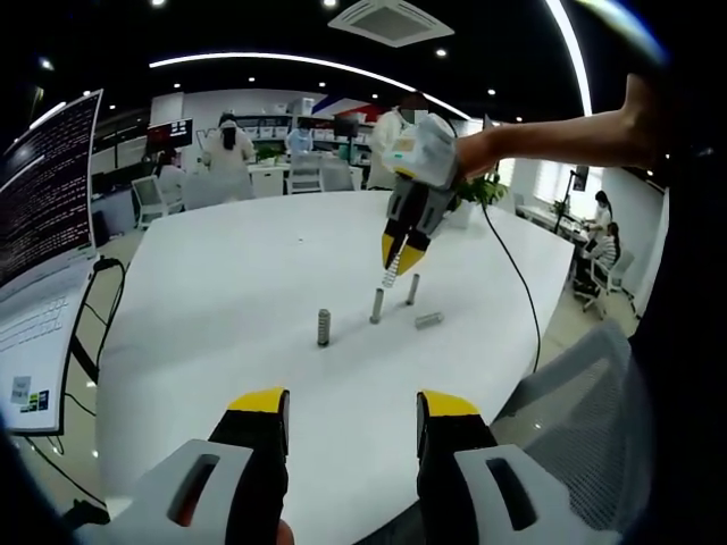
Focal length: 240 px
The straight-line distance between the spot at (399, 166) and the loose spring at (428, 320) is 25 centimeters.
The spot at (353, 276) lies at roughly 49 centimeters from the camera.
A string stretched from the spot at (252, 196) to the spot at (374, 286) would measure 117 centimeters.
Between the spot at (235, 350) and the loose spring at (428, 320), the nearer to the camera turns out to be the spot at (235, 350).
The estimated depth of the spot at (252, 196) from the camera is 128 centimeters.
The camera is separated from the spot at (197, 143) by 377 centimeters.
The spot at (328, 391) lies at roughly 26 centimeters from the camera.
